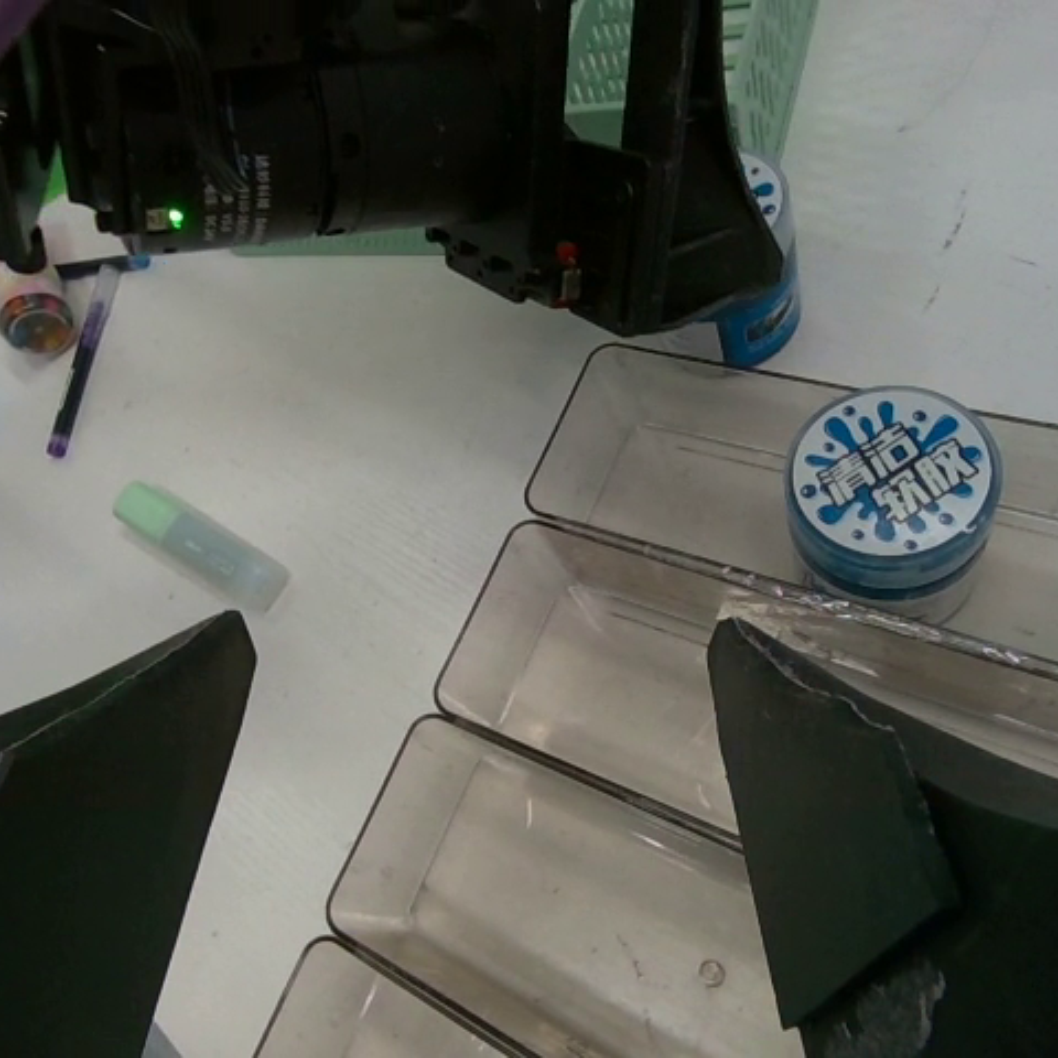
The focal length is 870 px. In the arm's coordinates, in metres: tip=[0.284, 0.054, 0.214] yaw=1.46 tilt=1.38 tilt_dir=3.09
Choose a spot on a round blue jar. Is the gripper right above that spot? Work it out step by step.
Round blue jar: at (895, 468)
Going straight down, the gripper lands at: (669, 826)
Error right in the image: about 0.092 m
Error up in the image: about 0.091 m
Image right, in the arm's axes = (cos(yaw), sin(yaw)) = (cos(1.46), sin(1.46)) = (0.111, 0.994)
Image up, in the arm's axes = (-sin(yaw), cos(yaw)) = (-0.994, 0.111)
Move = error right * image right + error up * image up = 0.092 * (0.111, 0.994) + 0.091 * (-0.994, 0.111) = (-0.080, 0.102) m
Target = tip + move = (0.284, 0.054) + (-0.080, 0.102) = (0.204, 0.156) m
Length of the move = sqrt((-0.080)^2 + 0.102^2) = 0.130 m
Lined up (within 0.02 m)? 0.130 >= 0.02, so no
